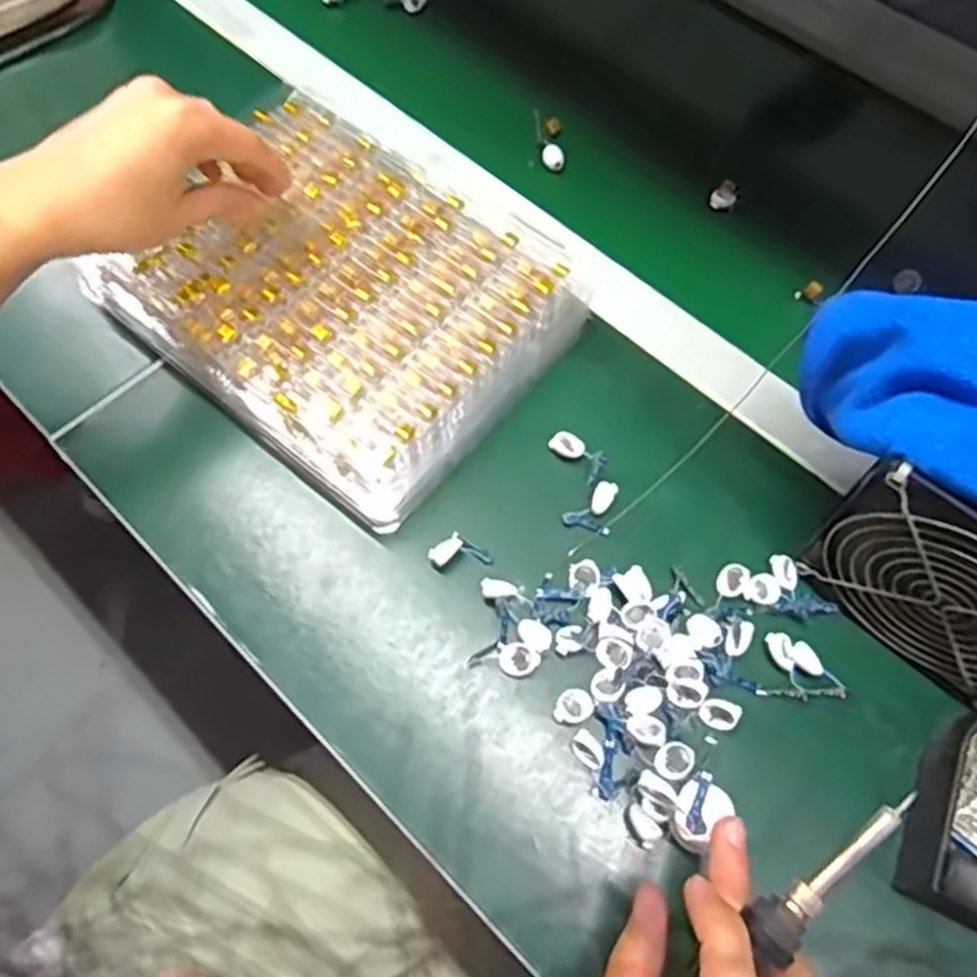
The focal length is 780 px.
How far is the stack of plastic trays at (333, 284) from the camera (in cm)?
47.7
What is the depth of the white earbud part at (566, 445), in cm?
45.1
